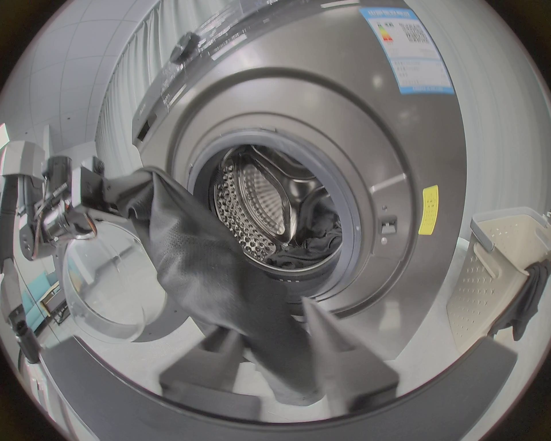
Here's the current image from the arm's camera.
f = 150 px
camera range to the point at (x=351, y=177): 0.146 m
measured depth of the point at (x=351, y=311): 0.223 m
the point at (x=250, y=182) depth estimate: 0.546 m
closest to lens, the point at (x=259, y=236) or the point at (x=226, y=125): the point at (x=226, y=125)
